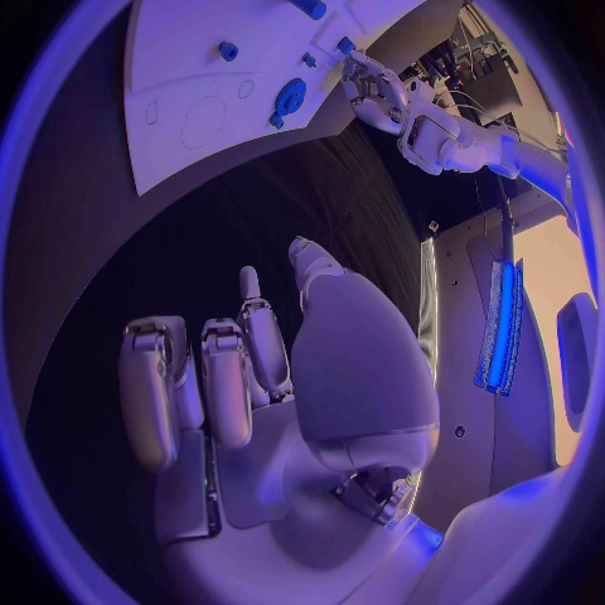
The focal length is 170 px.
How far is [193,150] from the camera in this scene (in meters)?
0.166

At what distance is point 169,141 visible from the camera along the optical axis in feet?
0.408

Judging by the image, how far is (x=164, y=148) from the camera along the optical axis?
0.409 ft

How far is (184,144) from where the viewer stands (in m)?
0.145
